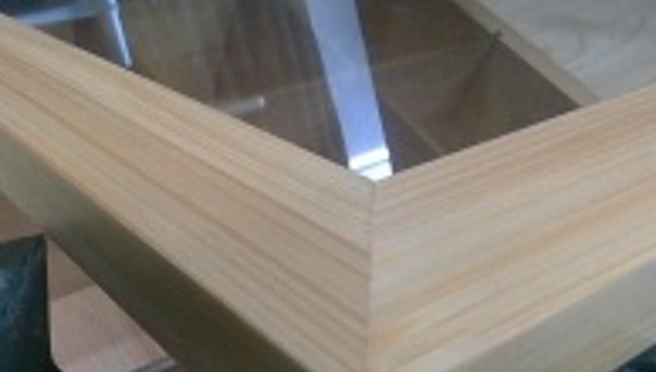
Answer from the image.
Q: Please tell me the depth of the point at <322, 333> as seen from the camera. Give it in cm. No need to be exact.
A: 6 cm from the camera.
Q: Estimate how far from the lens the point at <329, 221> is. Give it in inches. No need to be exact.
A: I'd estimate 3 in.
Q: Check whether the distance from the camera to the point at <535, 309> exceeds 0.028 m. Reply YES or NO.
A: YES
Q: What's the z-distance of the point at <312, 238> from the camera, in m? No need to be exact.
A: Estimated at 0.08 m.
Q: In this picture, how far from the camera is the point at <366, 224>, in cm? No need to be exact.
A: About 8 cm.
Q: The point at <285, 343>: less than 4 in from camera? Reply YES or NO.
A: YES
